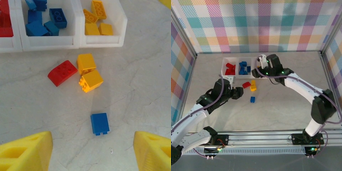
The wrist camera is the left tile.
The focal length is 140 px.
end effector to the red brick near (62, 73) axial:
21.1 centimeters
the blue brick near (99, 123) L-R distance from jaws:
right 1.6 centimeters
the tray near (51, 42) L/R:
left
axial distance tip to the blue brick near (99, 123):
15.5 centimeters
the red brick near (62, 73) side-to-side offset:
left 6.2 centimeters
